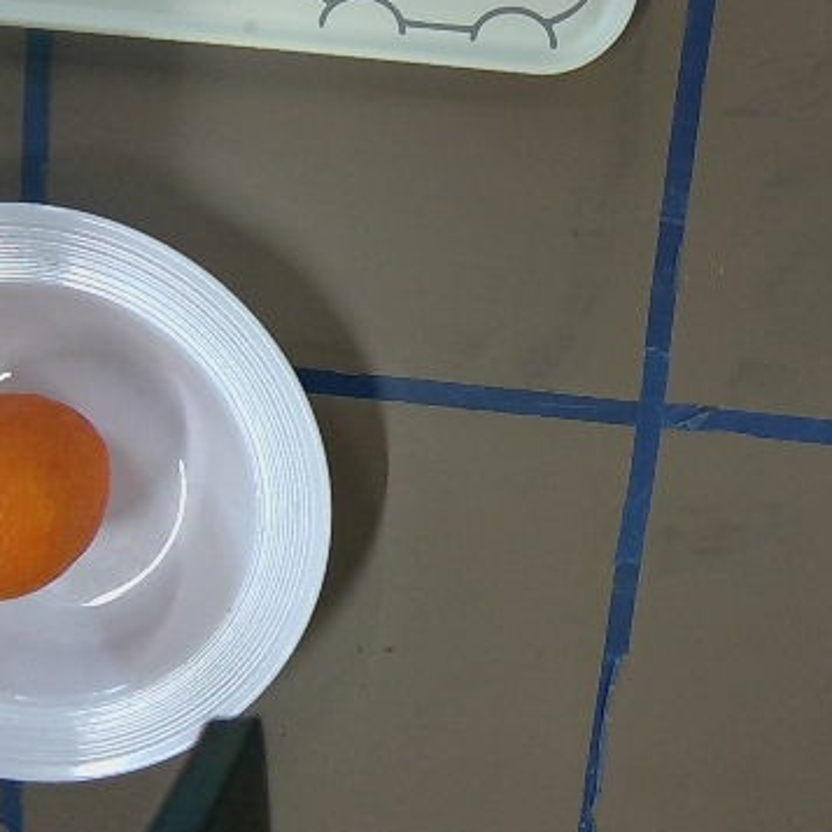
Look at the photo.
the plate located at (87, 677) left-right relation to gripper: left
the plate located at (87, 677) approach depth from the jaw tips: 26 cm
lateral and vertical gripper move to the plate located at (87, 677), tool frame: left 18 cm; down 10 cm
